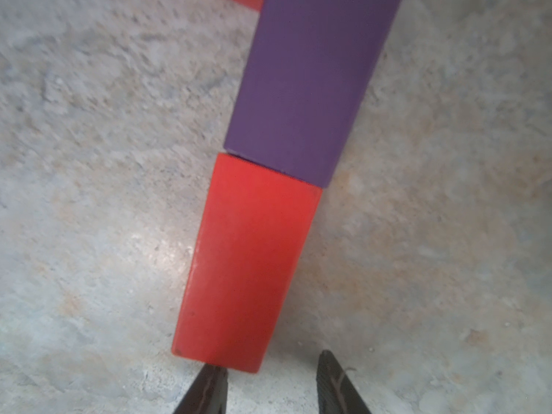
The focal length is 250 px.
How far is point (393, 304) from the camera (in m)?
0.094
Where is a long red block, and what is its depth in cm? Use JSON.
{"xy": [249, 262], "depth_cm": 7.2}
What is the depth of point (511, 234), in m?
0.089
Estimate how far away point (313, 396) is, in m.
0.103
